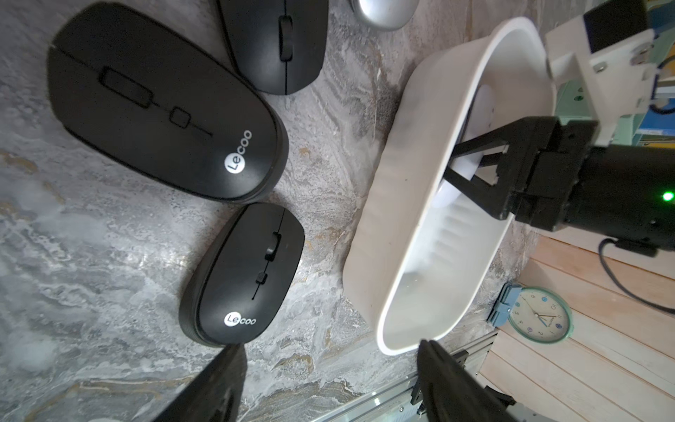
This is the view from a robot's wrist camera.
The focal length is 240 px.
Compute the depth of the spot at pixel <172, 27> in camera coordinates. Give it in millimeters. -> 108
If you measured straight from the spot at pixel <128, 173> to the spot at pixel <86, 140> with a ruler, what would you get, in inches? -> 1.0
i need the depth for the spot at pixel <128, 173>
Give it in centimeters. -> 11.6
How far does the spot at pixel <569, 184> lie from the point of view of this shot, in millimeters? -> 139
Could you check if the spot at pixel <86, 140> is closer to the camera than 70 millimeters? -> No.
